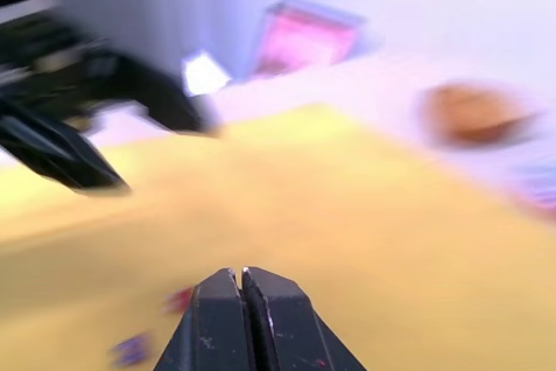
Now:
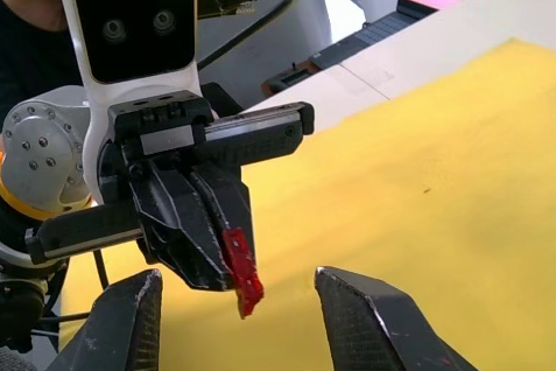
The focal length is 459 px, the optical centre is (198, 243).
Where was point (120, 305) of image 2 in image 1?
on the gripper
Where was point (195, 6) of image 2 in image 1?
out of view
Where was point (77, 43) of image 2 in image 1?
out of view
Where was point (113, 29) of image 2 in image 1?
out of view
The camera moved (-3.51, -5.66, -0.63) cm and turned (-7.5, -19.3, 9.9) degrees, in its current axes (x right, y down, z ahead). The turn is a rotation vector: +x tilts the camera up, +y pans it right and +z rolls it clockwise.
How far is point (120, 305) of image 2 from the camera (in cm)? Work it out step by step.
Match in image 1: it moves with the camera, so can't triangulate
Depth ≈ 7.7 cm
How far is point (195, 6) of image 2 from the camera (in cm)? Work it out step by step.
Match in image 1: out of view, so can't triangulate
Depth ≈ 15.5 cm
